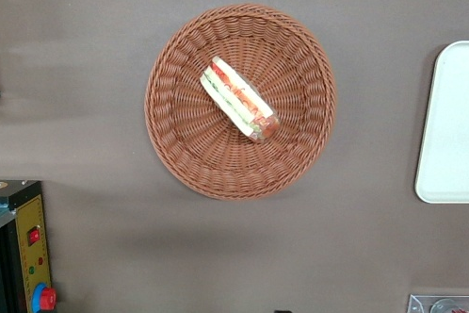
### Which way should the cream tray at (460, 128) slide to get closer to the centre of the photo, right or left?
left

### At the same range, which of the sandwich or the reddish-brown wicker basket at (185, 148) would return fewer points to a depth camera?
the sandwich

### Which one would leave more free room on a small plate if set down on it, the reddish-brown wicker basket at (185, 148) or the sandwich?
the sandwich

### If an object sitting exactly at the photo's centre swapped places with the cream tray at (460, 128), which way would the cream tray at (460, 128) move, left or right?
left

